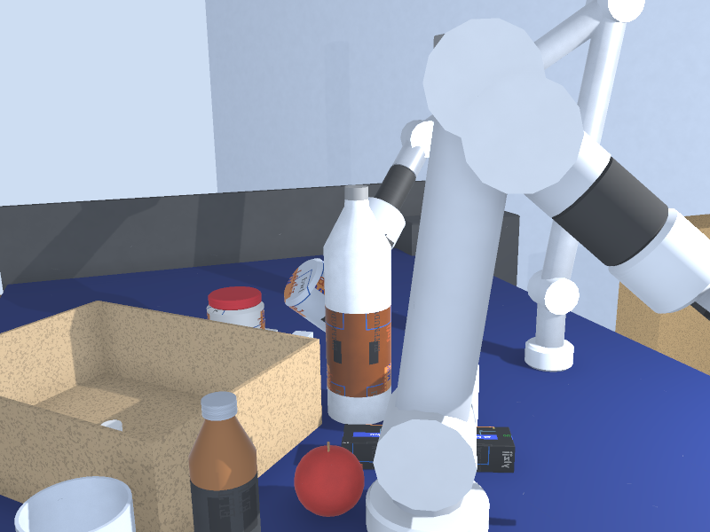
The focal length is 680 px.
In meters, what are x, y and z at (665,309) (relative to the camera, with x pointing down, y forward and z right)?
(0.037, 0.570, 0.261)

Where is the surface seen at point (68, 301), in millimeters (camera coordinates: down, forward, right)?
(77, 1457, -616)

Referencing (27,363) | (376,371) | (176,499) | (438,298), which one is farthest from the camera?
(27,363)

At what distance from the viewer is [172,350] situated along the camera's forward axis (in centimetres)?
99.1

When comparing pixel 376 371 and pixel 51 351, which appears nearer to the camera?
pixel 376 371

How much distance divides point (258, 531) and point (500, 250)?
4.684ft

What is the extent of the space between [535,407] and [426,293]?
428 millimetres

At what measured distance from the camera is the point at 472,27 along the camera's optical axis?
0.515 meters

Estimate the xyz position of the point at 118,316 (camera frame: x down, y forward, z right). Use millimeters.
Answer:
(78, 1029, -360)

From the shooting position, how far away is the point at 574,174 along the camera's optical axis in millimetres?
543

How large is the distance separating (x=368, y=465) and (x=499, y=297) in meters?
0.736

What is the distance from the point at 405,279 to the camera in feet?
5.221

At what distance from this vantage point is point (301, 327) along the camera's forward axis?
1.274m

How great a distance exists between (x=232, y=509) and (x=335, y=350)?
33.0cm

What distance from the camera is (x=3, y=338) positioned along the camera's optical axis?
0.909 metres

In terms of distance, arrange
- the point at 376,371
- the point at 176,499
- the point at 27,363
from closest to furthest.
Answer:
the point at 176,499 < the point at 376,371 < the point at 27,363

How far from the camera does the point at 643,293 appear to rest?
1.872ft

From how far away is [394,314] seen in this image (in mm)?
1343

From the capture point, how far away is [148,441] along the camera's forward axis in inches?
24.35

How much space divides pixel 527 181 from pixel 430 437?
0.791ft

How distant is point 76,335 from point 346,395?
431 millimetres

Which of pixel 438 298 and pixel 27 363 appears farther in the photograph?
pixel 27 363

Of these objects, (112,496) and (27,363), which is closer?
(112,496)
